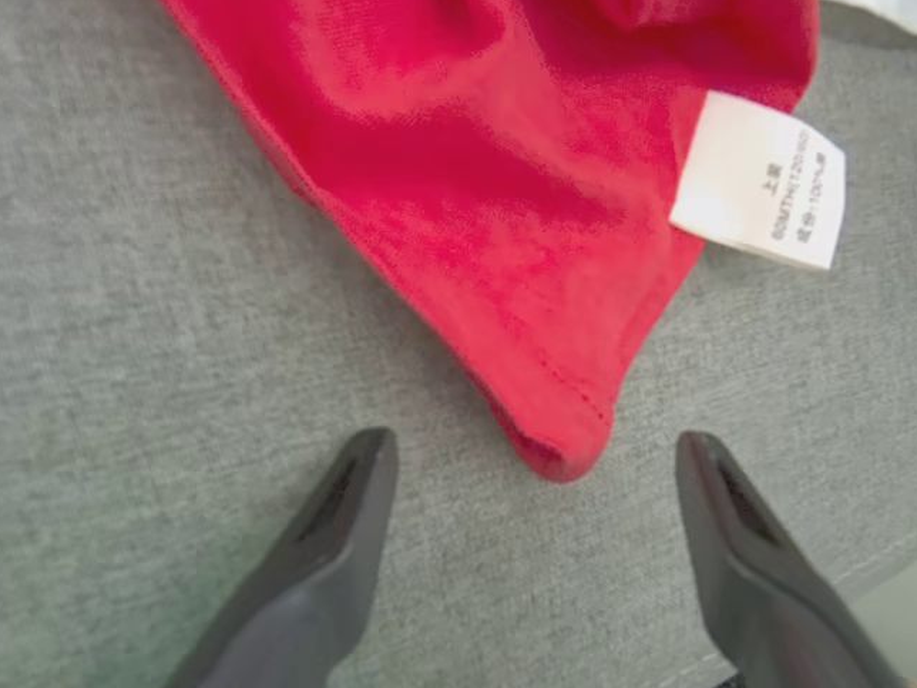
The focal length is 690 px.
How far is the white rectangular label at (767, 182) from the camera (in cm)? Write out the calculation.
Actual size: about 2.7 cm
Edges: (746, 253), (788, 115)
Apparent size = sqrt((788 - 746)^2 + (253 - 115)^2) = 144 px
Distance from the camera = focal length * actual size / apparent size = 690 * 2.7 / 144 = 12.9 cm
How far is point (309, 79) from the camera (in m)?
0.095
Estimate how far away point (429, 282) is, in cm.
10.6
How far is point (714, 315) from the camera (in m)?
0.146
